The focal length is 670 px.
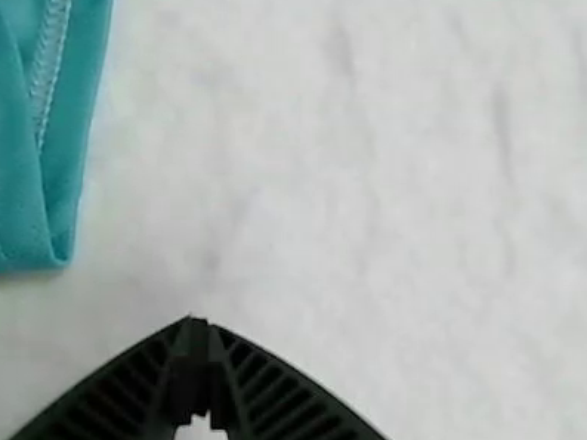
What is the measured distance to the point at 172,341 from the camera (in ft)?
0.400

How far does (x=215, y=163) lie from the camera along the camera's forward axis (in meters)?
0.150

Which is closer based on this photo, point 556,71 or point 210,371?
point 210,371

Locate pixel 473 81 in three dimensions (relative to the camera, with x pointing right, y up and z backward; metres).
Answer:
(0.040, 0.030, -0.153)

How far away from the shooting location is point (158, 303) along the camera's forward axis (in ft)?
0.475

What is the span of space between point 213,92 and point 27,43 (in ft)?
0.139

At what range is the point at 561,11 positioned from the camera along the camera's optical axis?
156 millimetres

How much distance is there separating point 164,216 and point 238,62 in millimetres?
39

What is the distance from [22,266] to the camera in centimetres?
13.8

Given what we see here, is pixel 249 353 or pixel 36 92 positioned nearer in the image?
pixel 249 353

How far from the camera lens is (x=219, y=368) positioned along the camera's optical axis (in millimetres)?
112

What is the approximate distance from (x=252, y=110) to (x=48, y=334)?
0.068 m

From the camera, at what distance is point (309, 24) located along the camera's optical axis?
155 mm

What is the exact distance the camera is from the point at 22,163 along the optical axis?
0.454 ft

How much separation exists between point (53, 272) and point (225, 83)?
0.058 metres

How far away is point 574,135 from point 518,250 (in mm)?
28

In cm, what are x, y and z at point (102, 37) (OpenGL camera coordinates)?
(-4.3, 4.1, -14.8)

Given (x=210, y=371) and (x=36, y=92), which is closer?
(x=210, y=371)

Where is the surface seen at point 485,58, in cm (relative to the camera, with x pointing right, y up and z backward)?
(4.2, 3.6, -15.4)

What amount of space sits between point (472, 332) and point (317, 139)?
0.176 feet

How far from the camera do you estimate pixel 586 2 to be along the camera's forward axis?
0.513ft
